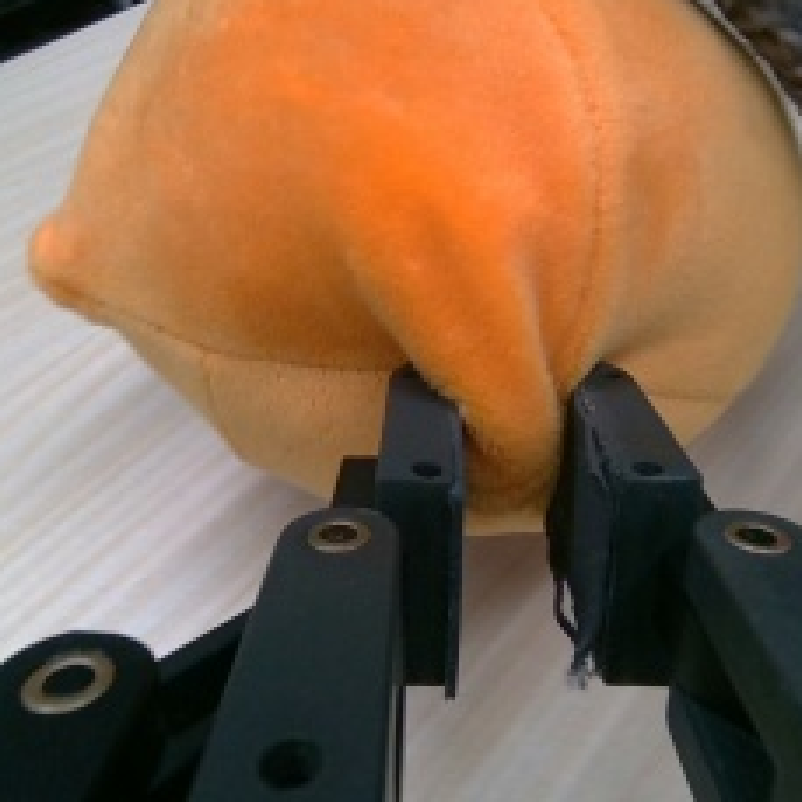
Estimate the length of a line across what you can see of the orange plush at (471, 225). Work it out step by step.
True span ≈ 10.2 cm
Edge pixels: (127, 54), (754, 367)
Span in the image = sqrt((754 - 127)^2 + (367 - 54)^2) = 701 px
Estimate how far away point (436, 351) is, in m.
0.089
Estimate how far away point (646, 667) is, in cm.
7.9
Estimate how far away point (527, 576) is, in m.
0.167
